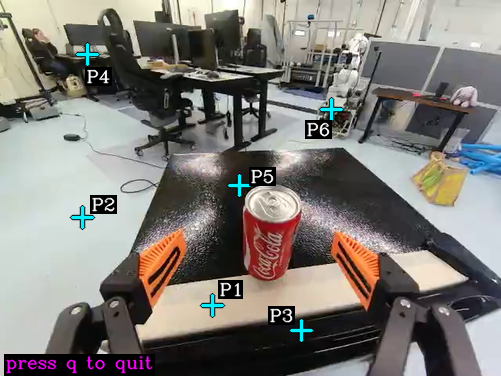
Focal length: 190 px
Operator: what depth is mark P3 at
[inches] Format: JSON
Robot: {"estimate_in": 7.5}
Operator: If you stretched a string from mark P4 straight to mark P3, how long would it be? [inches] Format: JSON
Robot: {"estimate_in": 222.5}
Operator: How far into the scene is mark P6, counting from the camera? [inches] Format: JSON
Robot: {"estimate_in": 105.9}
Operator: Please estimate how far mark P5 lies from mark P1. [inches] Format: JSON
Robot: {"estimate_in": 9.3}
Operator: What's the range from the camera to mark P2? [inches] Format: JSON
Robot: {"estimate_in": 51.4}
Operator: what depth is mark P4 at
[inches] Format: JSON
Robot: {"estimate_in": 140.3}
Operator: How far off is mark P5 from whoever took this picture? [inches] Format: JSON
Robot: {"estimate_in": 15.4}
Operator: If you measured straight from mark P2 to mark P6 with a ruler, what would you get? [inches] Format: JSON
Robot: {"estimate_in": 119.3}
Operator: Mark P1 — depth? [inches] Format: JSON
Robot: {"estimate_in": 8.0}
